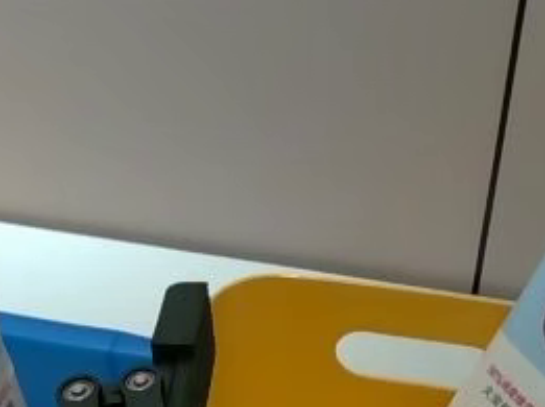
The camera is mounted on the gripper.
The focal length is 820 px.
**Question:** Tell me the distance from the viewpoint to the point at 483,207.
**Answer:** 477mm

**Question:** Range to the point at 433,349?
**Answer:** 505mm

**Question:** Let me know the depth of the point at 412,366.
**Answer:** 494mm

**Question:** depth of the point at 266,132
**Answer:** 487mm

